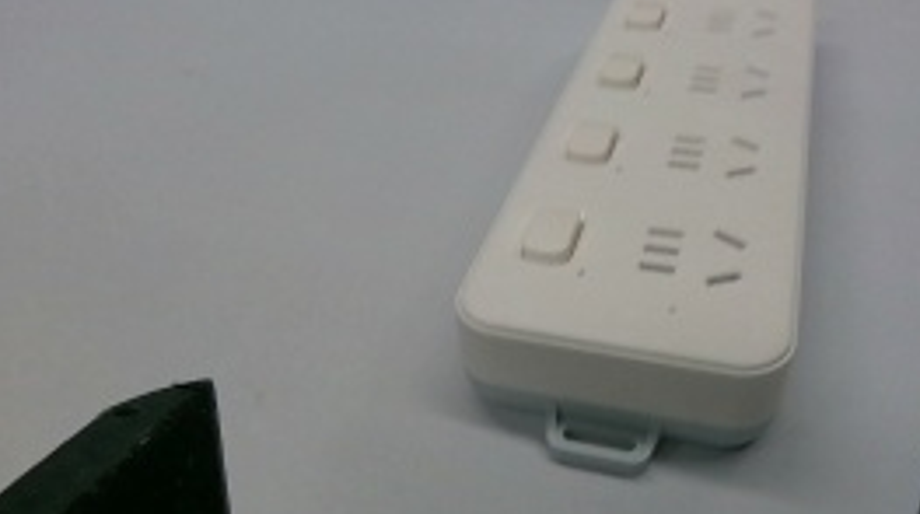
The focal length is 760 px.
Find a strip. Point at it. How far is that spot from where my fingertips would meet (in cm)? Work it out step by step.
Where the fingertips would meet: pixel (562, 400), depth ≈ 11.2 cm
Strip: pixel (655, 201), depth ≈ 18.3 cm
Forward = object depth − fingertip depth = 18.3 − 11.2 = 7.1 cm
Right of the fingertips ≈ 2.8 cm
Down from the fingertips ≈ -4.4 cm
Distance = √(forward² + right² + down²) = √(7.1² + 2.8² + (-4.4)²) = 8.8 cm
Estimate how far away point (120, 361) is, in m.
0.20
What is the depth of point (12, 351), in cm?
20.3
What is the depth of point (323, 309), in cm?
20.6
